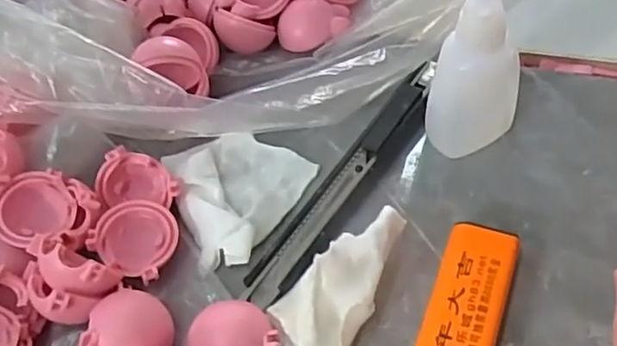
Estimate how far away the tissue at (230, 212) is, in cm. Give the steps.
Edges: (181, 217), (319, 168)
Physical size across the line of sight ≈ 5.7 cm
Apparent size = sqrt((319 - 181)^2 + (217 - 168)^2) = 146 px
Focal length ≈ 630 px
Depth = focal length * physical size / apparent size = 630 * 5.7 / 146 = 24.6 cm
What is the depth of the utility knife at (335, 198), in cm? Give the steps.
Edges: (434, 62), (252, 302)
Physical size across the line of sight ≈ 11.6 cm
Apparent size = sqrt((434 - 252)^2 + (302 - 62)^2) = 301 px
Depth = focal length * physical size / apparent size = 630 * 11.6 / 301 = 24.3 cm
